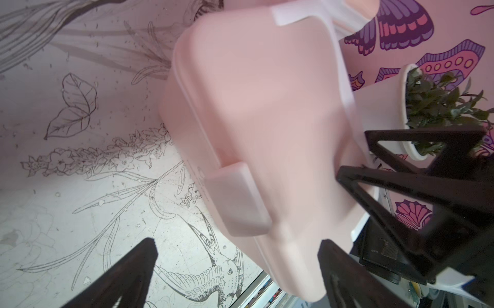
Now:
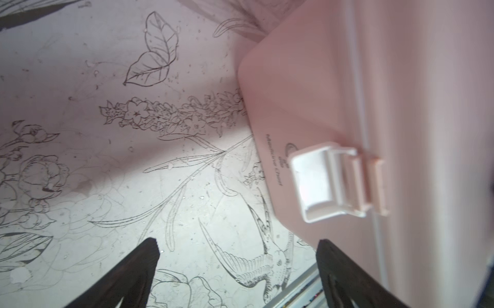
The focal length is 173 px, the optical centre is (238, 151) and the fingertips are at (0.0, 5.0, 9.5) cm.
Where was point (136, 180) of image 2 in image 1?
[66, 221]
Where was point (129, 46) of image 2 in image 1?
[47, 106]
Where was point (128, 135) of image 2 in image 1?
[53, 182]
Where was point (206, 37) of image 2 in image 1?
[125, 85]
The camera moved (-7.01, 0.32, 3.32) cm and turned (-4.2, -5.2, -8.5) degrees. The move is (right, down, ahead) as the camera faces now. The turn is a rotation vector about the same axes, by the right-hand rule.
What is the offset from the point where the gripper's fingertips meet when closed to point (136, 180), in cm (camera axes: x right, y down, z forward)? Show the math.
Same point in image 1: (66, 221)
Lens distortion: small
Without the rotation = (66, 221) rotated by (4.2, 5.2, 8.5) degrees = (91, 180)
Shift in x = 91 - 136 = -45 px
Pixels from centre = 91 - 238 = -147 px
Depth = (focal length * move right - pixels from centre * move ahead) / shift = (173 * (-7.01) - (-147) * 3.32) / (-45) = (-1212.73 - (-488.04)) / (-45) = -724.69 / (-45) = 16.1 cm
Right of the camera: about -9.5 cm
Down from the camera: about 2.5 cm
Offset = (right, down, depth) - fingertips = (-9.5, 2.5, 16.1) - (0.0, 5.0, 9.5) = (-9.5, -2.5, 6.6) cm
Between the fingers? no
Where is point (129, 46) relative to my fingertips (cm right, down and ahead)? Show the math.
Same point in image 1: (47, 106)
Lens distortion: small
Without the rotation = (47, 106) rotated by (4.2, 5.2, 8.5) degrees = (83, 72)
Shift in x = 83 - 129 = -46 px
Pixels from centre = 83 - 238 = -155 px
Depth = (focal length * move right - pixels from centre * move ahead) / shift = (173 * (-7.01) - (-155) * 3.32) / (-46) = (-1212.73 - (-514.6)) / (-46) = -698.13 / (-46) = 15.2 cm
Right of the camera: about -9.6 cm
Down from the camera: about -8.7 cm
Offset = (right, down, depth) - fingertips = (-9.6, -8.7, 15.2) - (0.0, 5.0, 9.5) = (-9.6, -13.7, 5.7) cm
Between the fingers? no
